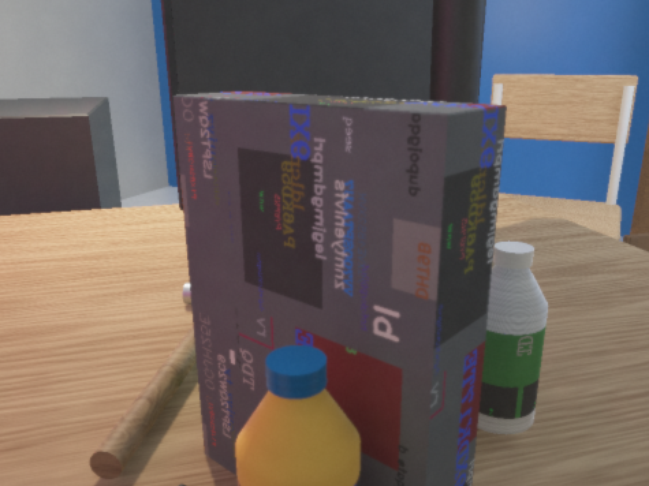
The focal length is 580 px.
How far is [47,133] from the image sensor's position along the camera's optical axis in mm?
1233

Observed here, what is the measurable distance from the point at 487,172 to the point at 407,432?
14.0cm

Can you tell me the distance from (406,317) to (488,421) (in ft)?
0.786

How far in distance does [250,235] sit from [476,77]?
50.1 cm

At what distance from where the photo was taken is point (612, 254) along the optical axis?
910 millimetres

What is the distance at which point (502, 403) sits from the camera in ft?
1.541

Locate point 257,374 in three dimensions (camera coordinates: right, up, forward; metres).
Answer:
(-0.044, -0.087, 0.384)

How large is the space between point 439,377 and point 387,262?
0.064m

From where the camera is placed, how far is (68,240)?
0.998 meters

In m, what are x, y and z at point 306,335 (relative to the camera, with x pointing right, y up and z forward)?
(-0.010, -0.054, 0.342)

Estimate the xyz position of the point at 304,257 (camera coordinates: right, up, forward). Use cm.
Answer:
(-1.1, -0.8, 32.8)

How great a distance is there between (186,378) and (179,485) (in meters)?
0.164

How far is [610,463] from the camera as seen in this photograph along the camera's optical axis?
0.442 metres

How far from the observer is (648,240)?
202.0 cm

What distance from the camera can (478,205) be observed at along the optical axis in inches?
11.32

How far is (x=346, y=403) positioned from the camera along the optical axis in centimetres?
33.3

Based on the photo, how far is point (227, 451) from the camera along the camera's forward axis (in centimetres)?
43.2
